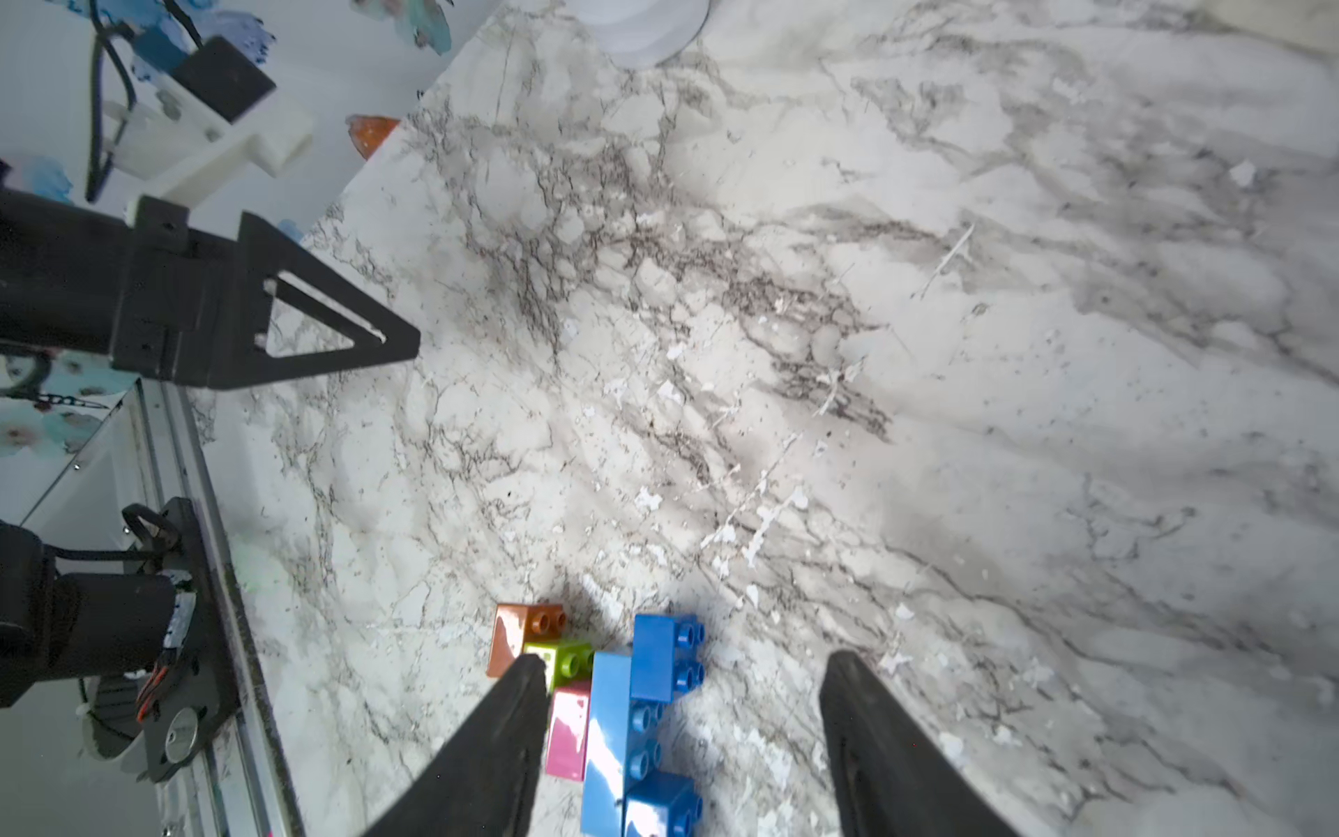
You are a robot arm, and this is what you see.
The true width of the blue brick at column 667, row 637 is 3.0 centimetres.
